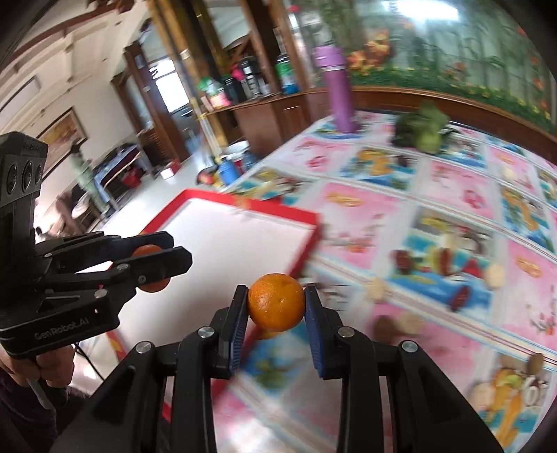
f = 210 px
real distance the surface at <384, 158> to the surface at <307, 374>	0.36m.
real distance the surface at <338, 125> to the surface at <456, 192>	0.33m.
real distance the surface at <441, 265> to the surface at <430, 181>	0.16m.
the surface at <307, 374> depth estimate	0.15m.
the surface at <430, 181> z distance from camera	0.26m.
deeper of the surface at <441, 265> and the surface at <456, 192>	The surface at <456, 192>.
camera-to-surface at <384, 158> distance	0.34m.
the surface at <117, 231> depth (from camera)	2.31m.
